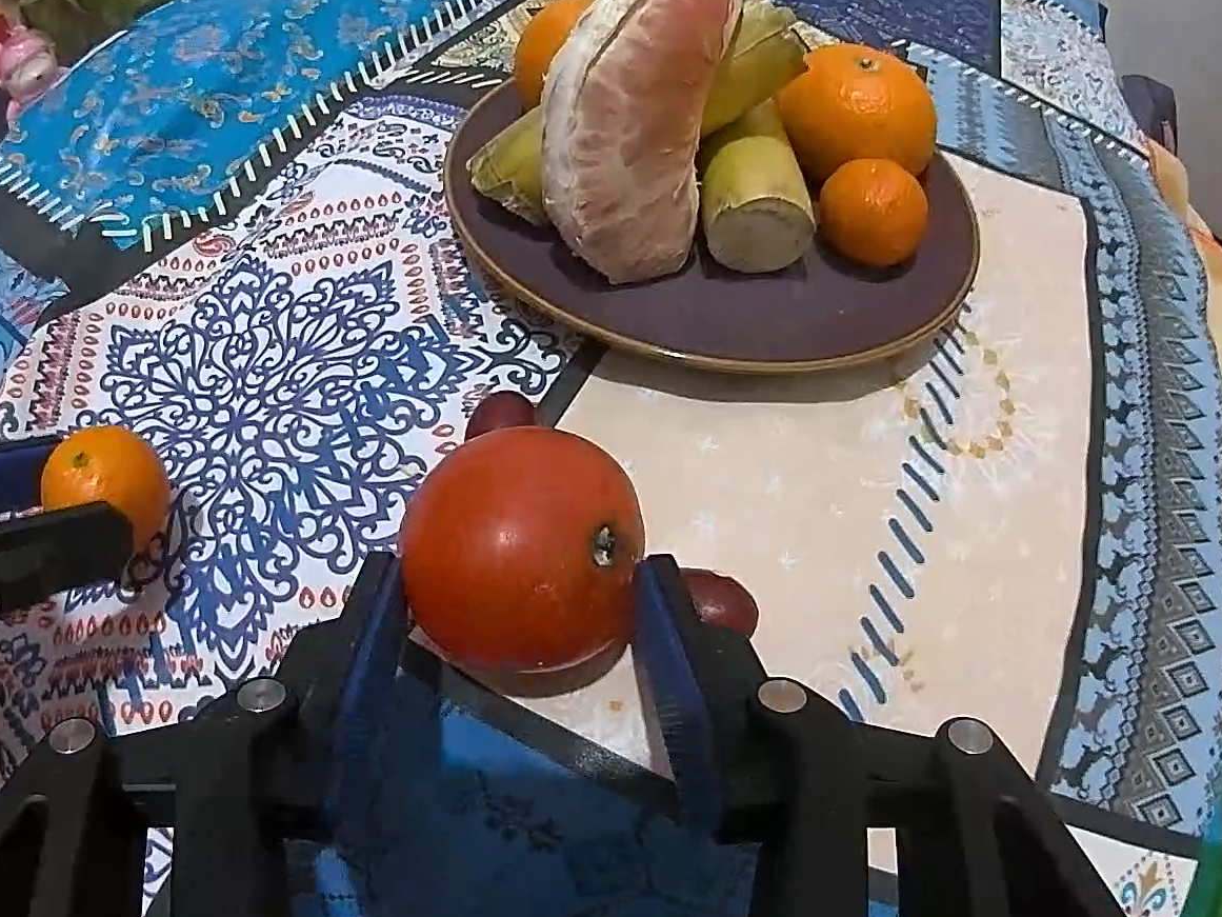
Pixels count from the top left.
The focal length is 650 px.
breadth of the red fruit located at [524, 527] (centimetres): 4.4
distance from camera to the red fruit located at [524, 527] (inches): 4.1
